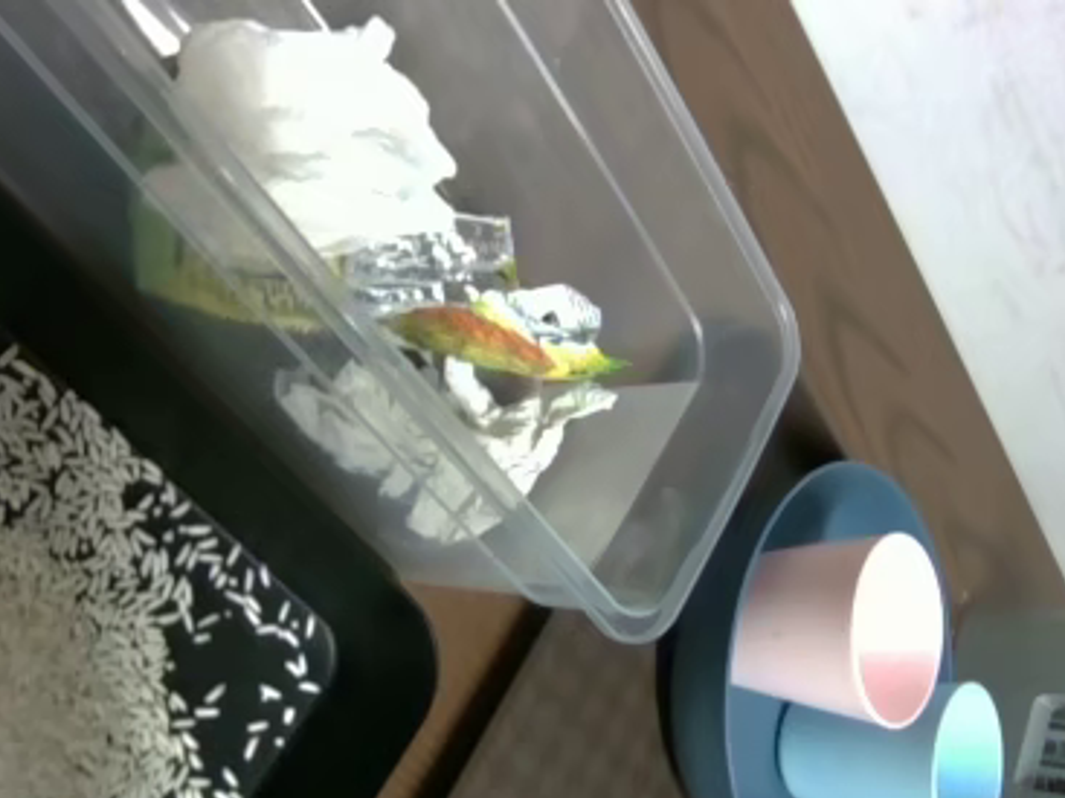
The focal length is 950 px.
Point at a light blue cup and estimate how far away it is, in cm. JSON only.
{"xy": [909, 782], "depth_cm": 39.7}
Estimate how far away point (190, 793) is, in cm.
26.4
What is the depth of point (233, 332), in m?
0.239
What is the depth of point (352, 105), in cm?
26.3
